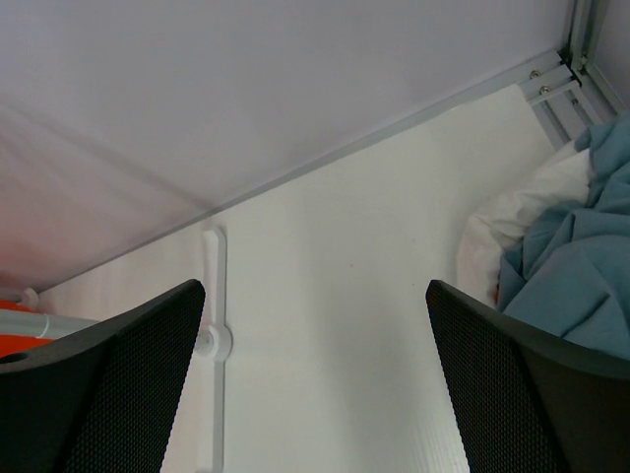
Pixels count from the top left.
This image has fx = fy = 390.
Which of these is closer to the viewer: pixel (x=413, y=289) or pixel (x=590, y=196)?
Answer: Pixel (x=590, y=196)
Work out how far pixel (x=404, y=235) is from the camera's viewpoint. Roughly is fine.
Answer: About 51 cm
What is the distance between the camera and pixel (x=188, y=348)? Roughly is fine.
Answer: About 13 cm
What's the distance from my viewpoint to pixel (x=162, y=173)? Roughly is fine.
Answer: About 58 cm
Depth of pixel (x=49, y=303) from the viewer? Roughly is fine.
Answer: About 80 cm
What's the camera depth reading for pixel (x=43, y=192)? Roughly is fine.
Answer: About 56 cm
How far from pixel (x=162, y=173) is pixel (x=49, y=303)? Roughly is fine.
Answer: About 46 cm
